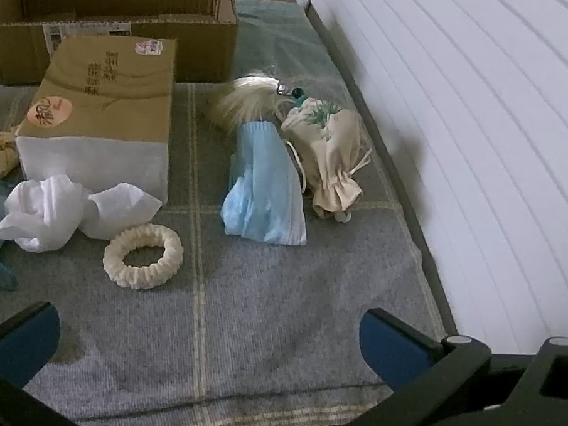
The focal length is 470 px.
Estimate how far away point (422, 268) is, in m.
0.295
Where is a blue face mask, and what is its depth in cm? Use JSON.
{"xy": [265, 187], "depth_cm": 28.7}
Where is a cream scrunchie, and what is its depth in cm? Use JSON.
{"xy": [144, 248], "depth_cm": 29.0}
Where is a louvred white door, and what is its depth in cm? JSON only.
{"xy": [509, 84], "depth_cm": 22.4}
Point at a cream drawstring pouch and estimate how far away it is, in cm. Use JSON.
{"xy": [327, 153], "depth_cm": 30.4}
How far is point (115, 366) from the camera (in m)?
0.235
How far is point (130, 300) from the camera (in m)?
0.264
